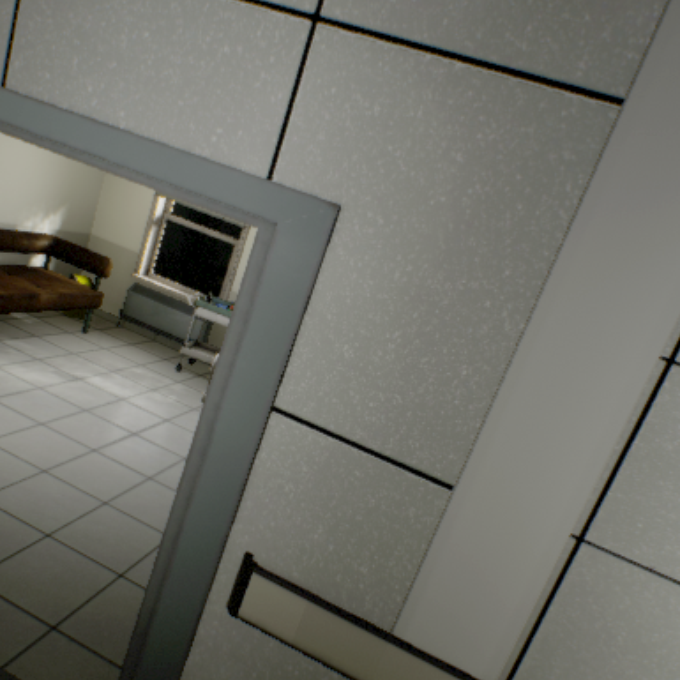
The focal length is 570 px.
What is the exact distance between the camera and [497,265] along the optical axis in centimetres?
142

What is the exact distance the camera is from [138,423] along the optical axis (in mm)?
4891

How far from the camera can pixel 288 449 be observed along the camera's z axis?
160cm

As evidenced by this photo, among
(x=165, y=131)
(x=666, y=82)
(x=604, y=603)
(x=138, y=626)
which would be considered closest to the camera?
(x=666, y=82)

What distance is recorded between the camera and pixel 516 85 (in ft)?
4.50

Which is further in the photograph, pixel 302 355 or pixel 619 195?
pixel 302 355

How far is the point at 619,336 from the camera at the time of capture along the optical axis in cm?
133

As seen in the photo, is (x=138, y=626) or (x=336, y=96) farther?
(x=138, y=626)

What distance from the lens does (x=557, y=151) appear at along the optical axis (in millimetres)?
1360

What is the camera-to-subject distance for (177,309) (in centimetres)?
712

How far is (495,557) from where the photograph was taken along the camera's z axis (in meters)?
1.45

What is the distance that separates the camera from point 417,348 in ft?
4.87

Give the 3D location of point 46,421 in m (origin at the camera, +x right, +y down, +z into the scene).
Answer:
(-2.31, 0.65, 4.36)

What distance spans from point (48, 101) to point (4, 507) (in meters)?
2.52

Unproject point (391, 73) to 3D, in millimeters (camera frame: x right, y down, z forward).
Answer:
(125, -657, 1441)

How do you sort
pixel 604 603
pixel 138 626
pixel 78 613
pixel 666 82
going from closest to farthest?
pixel 666 82 → pixel 604 603 → pixel 138 626 → pixel 78 613

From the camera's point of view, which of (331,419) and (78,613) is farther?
(78,613)

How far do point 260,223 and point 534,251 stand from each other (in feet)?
2.34

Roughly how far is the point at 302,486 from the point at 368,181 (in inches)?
33.8

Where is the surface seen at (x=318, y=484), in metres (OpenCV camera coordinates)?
(-0.06, 0.42, 1.59)

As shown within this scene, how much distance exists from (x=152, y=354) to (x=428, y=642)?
592 centimetres

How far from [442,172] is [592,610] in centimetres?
117

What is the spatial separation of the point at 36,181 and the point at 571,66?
255 inches
